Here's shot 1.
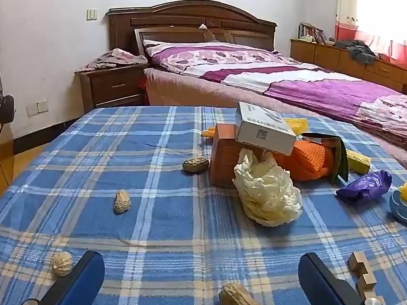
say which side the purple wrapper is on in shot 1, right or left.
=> Right
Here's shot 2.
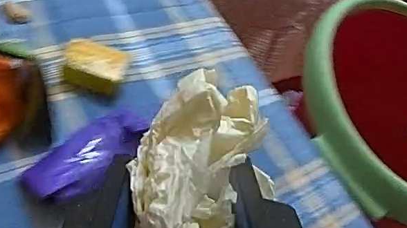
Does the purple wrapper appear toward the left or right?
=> Left
